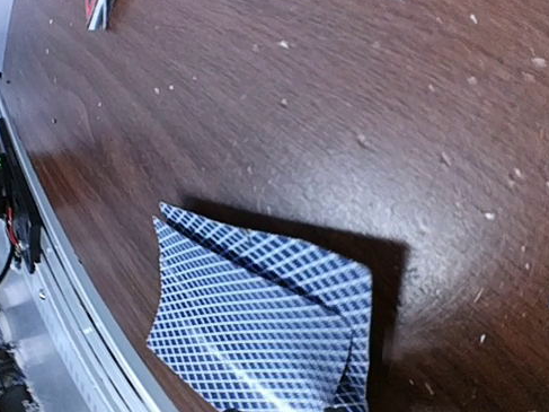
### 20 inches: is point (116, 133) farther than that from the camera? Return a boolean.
false

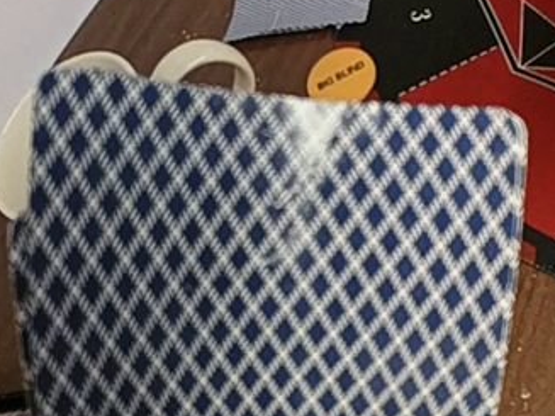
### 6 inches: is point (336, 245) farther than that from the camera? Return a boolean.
false

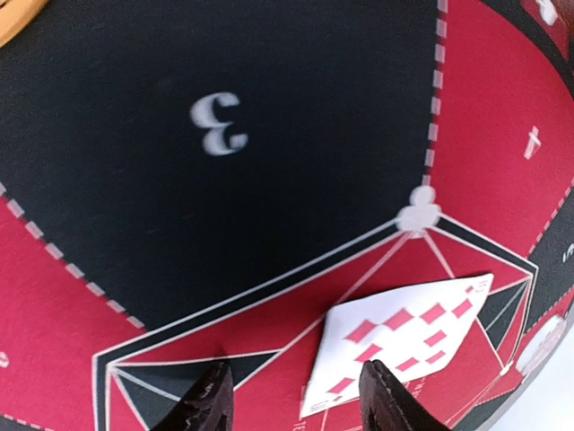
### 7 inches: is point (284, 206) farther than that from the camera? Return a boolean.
false

